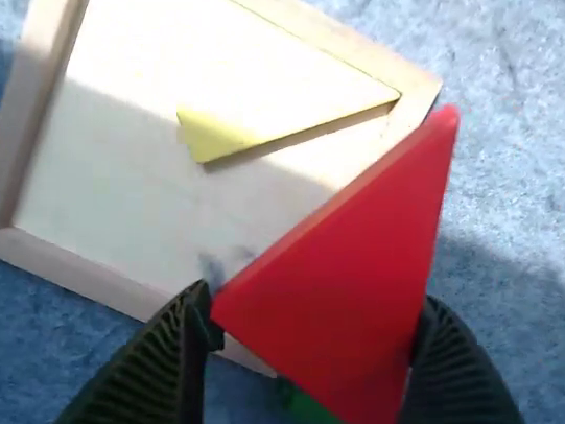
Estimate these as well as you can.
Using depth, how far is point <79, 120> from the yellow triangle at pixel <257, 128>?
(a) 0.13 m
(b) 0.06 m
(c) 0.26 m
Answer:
b
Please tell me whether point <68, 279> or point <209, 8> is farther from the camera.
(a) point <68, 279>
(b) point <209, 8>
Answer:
a
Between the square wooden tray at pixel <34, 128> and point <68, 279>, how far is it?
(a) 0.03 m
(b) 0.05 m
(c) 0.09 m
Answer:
b
